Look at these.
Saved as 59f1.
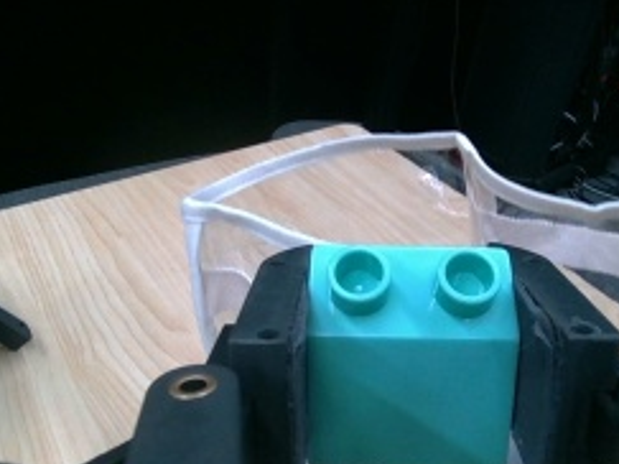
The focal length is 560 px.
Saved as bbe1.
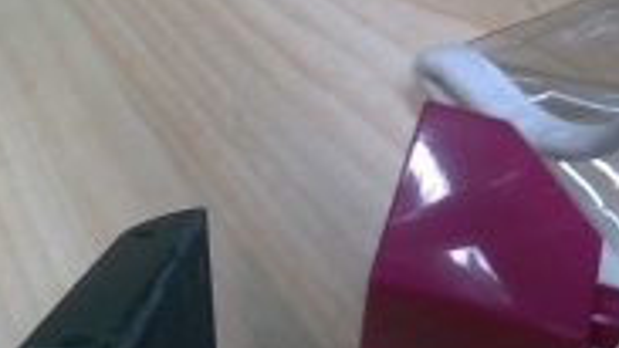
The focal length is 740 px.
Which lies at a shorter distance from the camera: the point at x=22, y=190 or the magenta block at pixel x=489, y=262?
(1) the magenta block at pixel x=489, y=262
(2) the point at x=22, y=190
1

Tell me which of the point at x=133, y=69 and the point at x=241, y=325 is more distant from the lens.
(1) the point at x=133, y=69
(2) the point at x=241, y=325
1

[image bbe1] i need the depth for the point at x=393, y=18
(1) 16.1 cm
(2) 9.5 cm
1

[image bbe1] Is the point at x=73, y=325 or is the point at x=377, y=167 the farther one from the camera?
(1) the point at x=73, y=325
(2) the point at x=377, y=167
2

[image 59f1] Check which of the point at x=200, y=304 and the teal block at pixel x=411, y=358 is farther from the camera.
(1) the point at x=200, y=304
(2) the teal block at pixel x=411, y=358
1

